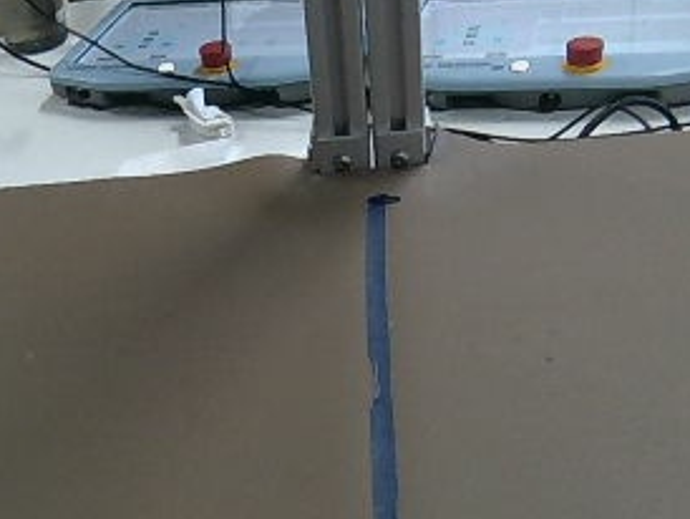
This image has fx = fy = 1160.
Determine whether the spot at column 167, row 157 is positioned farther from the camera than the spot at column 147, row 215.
Yep
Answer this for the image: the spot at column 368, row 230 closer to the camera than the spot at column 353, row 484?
Nope
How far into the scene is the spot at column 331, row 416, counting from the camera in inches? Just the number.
19.7
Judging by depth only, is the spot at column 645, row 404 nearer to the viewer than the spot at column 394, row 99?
Yep
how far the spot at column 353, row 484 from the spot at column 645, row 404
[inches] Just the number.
5.0
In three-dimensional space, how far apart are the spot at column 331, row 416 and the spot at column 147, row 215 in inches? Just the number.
8.8
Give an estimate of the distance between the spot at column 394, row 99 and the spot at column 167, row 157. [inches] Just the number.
14.3
